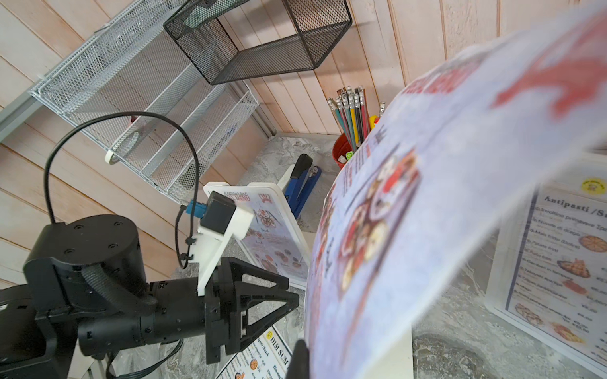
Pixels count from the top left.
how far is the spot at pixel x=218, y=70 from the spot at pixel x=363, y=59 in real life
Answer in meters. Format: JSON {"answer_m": 0.33}
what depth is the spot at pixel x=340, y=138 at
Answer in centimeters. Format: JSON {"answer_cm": 50}
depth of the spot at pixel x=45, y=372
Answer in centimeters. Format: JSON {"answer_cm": 21}
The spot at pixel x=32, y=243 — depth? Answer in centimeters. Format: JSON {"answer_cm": 57}
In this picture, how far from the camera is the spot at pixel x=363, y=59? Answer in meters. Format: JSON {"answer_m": 0.52}
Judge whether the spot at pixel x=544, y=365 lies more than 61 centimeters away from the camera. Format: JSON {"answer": false}
